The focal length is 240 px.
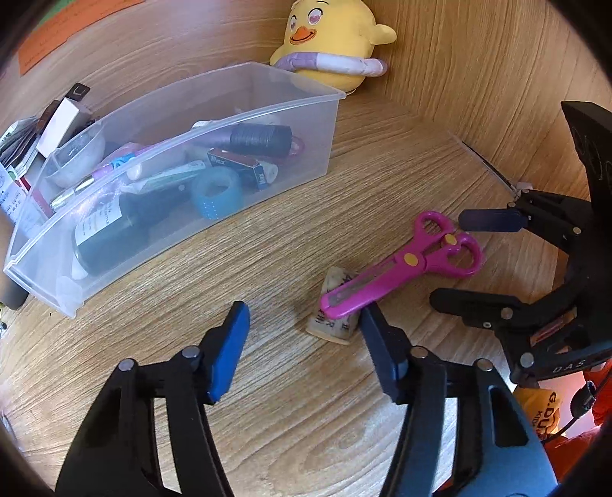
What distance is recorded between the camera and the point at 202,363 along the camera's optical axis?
7.0 centimetres

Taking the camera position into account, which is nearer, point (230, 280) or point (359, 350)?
point (359, 350)

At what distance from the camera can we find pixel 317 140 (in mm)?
156

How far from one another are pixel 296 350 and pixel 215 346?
0.165 feet

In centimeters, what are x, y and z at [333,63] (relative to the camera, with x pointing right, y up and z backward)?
(3.3, 21.7, -21.4)

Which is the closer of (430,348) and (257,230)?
(430,348)

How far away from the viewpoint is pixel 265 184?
6.30 inches

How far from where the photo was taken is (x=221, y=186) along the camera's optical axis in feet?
0.45

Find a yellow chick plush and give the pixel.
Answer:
(328, 34)

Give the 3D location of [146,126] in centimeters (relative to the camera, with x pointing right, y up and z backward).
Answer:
(-17.3, 13.1, -18.6)

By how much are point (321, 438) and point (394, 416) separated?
0.130ft

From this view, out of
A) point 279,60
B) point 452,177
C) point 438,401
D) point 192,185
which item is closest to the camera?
point 438,401

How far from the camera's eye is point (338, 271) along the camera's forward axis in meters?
0.13

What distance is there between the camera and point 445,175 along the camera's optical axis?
20.3 cm

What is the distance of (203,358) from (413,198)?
0.613 ft

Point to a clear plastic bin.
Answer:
[323, 126]

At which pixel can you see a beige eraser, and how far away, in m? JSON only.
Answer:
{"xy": [330, 321], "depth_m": 0.114}

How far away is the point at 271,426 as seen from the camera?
91 millimetres

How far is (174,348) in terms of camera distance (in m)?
0.11

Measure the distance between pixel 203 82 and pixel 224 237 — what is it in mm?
182
